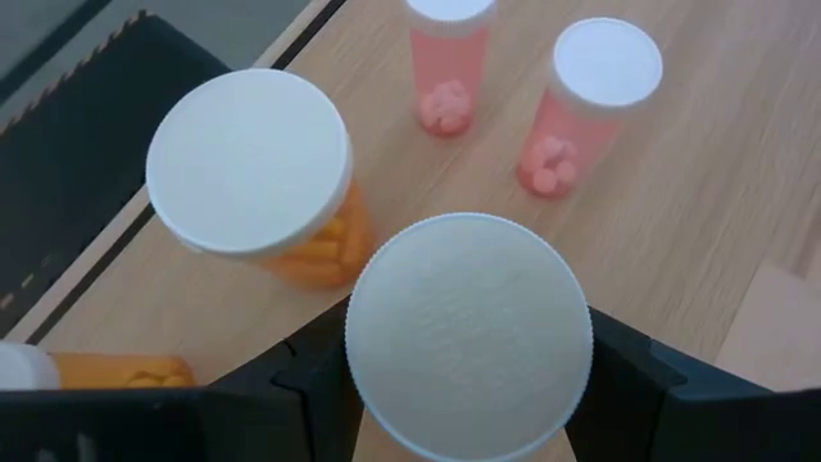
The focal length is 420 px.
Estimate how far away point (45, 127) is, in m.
1.184
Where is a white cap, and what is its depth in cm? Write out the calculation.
Location: (468, 327)
Endpoints: (345, 336), (592, 336)
Apparent size = 592 − 345 = 247 px
Real size ≈ 4.2 cm
Distance from the camera = focal length × real size / apparent size = 420 × 4.2 / 247 = 7.1 cm
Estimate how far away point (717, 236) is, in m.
0.148
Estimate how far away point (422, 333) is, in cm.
7.1
